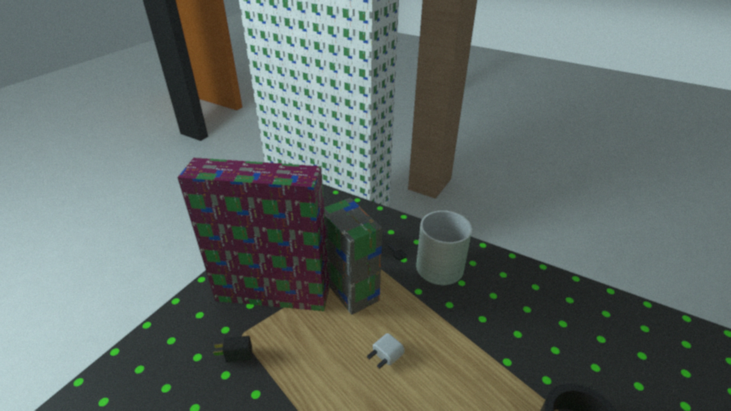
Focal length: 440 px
depth of the plug located at (x=387, y=350)	27 inches
depth excess of the spot at pixel (x=272, y=158) over the box located at (x=353, y=254)	52 inches
depth at the spot at pixel (x=189, y=249)	89 inches
distance from camera to the spot at pixel (x=281, y=254)	27 inches
the mug located at (x=442, y=255) z-depth	30 inches
the spot at pixel (x=272, y=158) to the mug located at (x=442, y=255) straight line	54 inches
